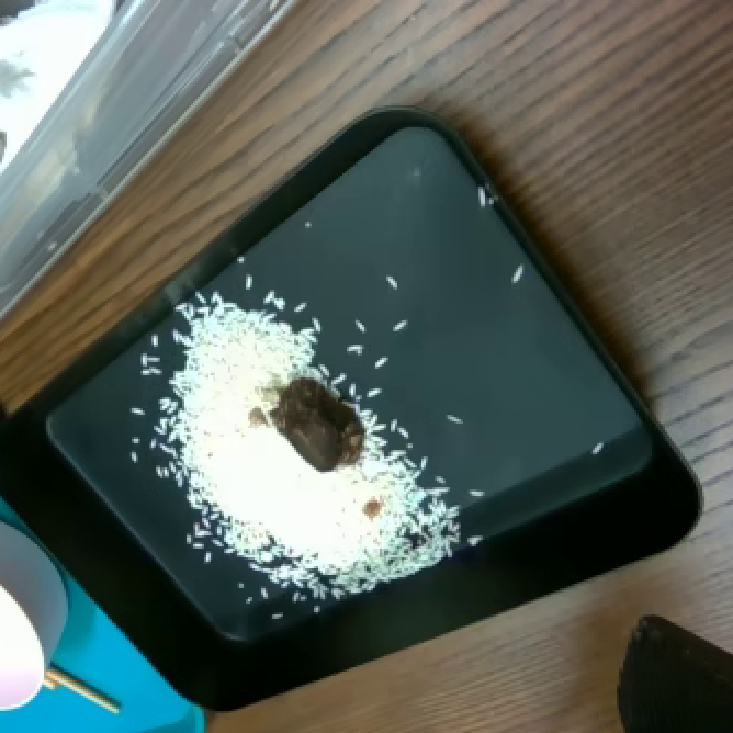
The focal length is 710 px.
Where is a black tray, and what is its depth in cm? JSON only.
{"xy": [382, 211], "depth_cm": 27.3}
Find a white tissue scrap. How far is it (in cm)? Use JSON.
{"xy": [42, 44], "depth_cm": 26.1}
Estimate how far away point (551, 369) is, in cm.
27.9
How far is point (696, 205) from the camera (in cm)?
24.1
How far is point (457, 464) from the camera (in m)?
0.31
